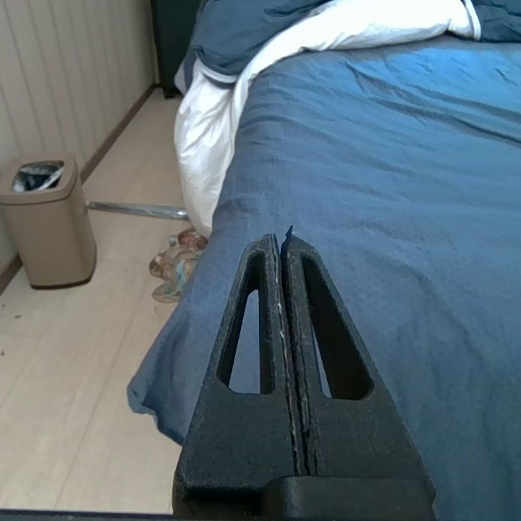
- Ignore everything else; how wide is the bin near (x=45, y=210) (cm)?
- 15.8 centimetres.
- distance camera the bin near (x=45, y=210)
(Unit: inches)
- 37.4 inches.
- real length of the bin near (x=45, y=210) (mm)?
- 295 millimetres.
